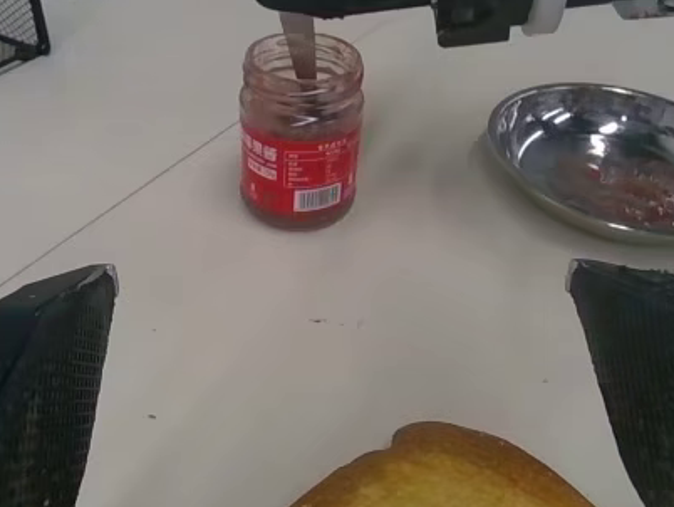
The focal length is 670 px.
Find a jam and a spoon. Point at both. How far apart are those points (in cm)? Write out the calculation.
Jam: pixel (300, 155), depth ≈ 28.9 cm
Spoon: pixel (300, 47), depth ≈ 28.6 cm
Difference in the image plane ≈ 4.6 cm
Depth difference = 28.9 − 28.6 = 0.3 cm
Straight-line distance = √(difference in the image plane² + depth difference²) = √(4.6² + 0.3²) = 4.6 cm
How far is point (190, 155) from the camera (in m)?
0.367
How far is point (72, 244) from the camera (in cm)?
30.8
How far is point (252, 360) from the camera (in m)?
0.259
